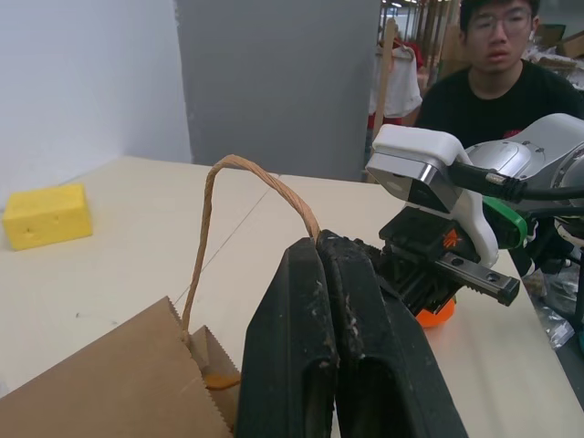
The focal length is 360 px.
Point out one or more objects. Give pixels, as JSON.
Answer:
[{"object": "twisted paper loop handle", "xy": [240, 195]}]

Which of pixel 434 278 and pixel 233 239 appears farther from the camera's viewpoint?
pixel 233 239

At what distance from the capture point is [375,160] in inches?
7.68

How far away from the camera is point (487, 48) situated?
860mm

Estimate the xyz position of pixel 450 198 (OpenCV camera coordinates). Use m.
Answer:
(0.083, -0.011, 0.190)

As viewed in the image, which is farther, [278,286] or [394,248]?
[394,248]

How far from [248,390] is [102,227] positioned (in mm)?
565

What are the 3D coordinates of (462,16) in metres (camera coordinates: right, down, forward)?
(0.410, -0.493, 0.874)

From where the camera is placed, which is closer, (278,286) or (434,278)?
(278,286)

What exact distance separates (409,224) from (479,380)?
20.2cm

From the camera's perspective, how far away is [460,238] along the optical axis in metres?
0.216

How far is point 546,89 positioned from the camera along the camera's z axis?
88.9 cm

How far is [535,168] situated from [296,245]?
0.238 meters

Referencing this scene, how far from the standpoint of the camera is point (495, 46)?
853 mm

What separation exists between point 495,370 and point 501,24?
0.832 metres

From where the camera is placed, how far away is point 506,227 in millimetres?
235

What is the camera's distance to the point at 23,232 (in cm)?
48.9

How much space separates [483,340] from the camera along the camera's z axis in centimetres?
36.5
